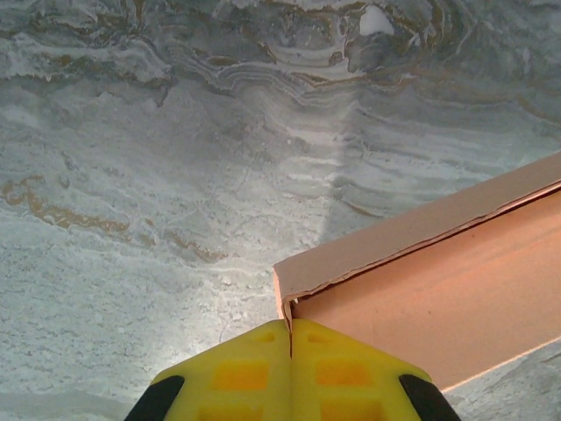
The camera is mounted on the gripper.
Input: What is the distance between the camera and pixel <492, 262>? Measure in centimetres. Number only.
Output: 10.9
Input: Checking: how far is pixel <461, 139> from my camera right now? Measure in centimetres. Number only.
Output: 21.5
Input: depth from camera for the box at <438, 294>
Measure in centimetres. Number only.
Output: 10.7
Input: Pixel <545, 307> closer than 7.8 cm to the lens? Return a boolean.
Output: false
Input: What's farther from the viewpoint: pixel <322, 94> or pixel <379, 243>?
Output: pixel <322, 94>
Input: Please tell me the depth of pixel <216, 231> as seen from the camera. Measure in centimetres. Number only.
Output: 19.1
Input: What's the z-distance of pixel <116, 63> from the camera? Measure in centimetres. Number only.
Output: 18.0
